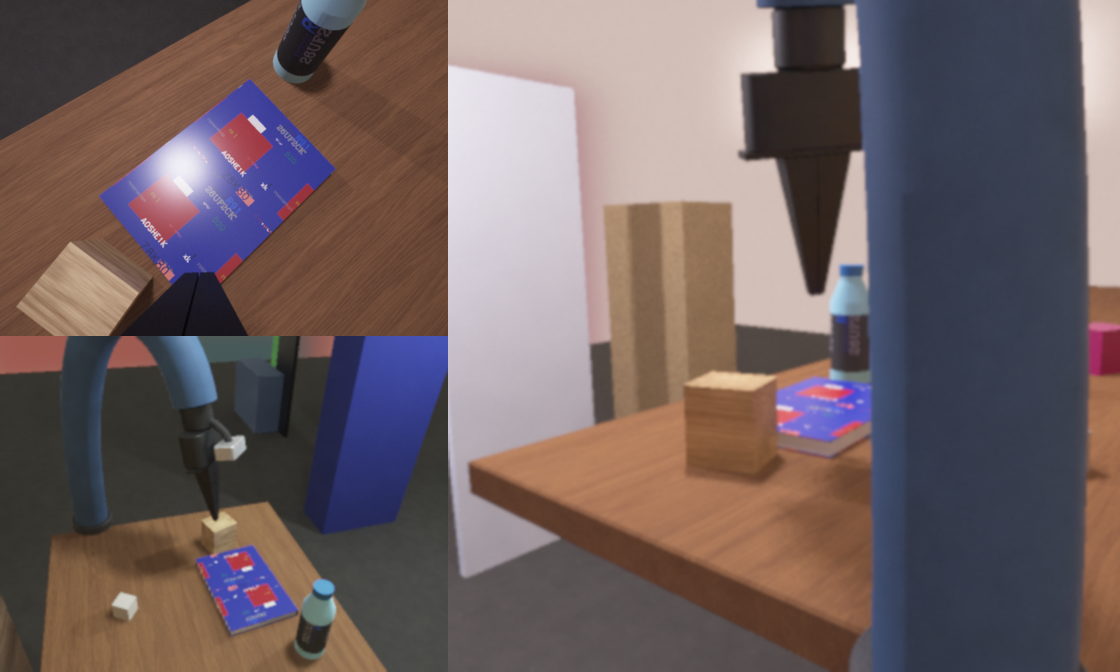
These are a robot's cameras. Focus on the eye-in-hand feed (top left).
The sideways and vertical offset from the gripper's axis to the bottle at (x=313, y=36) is 9.3 cm right and 17.0 cm up.
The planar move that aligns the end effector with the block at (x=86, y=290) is 8.0 cm left and 2.9 cm down.
